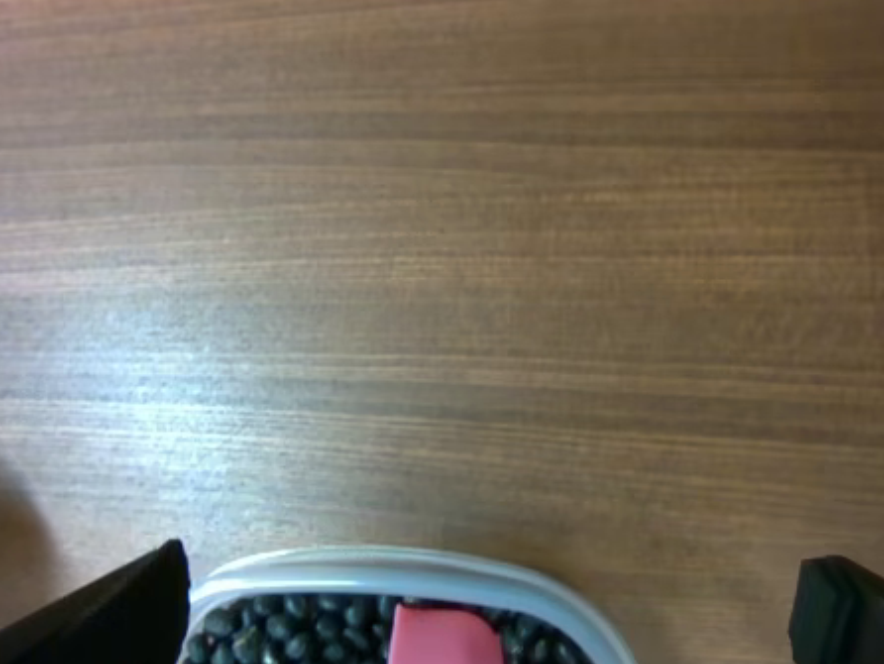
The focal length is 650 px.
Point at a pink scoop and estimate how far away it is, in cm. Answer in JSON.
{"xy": [442, 647], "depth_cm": 19.8}
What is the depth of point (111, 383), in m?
0.305
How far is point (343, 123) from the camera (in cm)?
30.5
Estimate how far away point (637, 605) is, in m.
0.246
